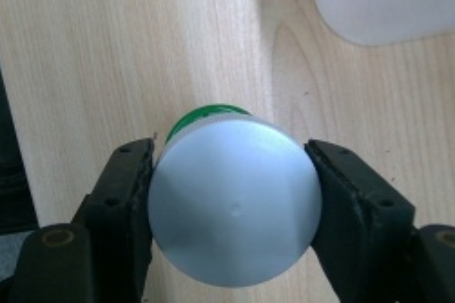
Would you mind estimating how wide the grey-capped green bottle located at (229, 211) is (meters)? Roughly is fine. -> 0.04 m
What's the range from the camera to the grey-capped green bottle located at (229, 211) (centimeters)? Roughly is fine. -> 9 cm
